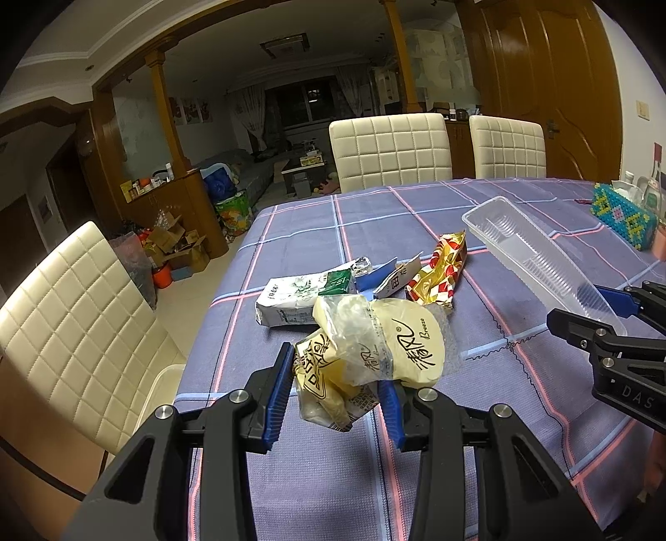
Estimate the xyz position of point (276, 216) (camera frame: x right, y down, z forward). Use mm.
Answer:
(-137, -158, 593)

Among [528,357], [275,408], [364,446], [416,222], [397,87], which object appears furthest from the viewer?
[397,87]

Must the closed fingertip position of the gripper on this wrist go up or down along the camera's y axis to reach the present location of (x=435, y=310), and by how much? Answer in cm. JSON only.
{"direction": "up", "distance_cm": 2.3}

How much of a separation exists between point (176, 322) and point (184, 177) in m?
1.234

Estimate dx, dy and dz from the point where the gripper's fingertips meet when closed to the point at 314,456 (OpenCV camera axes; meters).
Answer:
(-0.014, 0.099, 0.032)

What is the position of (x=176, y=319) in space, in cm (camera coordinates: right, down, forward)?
(-116.1, 27.5, 162.8)

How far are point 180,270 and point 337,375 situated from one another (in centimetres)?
242.4

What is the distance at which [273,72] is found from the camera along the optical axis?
3.864 m

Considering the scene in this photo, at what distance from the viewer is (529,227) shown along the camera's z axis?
0.170 metres

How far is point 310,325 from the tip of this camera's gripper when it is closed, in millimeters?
155

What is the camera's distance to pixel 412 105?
163.8cm

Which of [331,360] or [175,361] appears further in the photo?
[175,361]

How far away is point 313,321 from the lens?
0.261 m

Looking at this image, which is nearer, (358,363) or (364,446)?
(358,363)

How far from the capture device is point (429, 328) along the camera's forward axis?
3.62 inches

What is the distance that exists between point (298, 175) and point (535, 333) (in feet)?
10.955

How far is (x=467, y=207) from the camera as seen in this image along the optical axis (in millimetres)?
466

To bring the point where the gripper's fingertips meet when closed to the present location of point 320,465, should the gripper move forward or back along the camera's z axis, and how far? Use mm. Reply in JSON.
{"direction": "forward", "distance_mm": 26}

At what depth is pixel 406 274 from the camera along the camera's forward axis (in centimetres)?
29.6

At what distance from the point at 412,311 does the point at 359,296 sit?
0.072 ft

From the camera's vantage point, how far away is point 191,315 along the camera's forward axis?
163.2 cm

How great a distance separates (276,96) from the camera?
4576 mm

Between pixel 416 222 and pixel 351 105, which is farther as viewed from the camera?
pixel 351 105

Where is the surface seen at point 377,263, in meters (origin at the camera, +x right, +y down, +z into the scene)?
(0.063, -0.027, 0.356)

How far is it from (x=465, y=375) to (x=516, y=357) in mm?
60

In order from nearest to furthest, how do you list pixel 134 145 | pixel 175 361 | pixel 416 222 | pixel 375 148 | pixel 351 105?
pixel 416 222 → pixel 175 361 → pixel 375 148 → pixel 134 145 → pixel 351 105

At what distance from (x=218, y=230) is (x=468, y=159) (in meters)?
2.361
